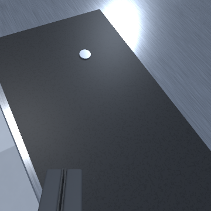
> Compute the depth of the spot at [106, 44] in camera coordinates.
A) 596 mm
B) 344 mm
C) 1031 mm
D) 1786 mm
B
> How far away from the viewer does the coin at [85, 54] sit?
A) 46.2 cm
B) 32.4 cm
B
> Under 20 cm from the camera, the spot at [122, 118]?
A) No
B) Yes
A
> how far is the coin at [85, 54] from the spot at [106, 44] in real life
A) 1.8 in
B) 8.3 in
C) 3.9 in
A
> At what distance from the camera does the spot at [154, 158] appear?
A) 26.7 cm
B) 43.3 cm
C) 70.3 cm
A
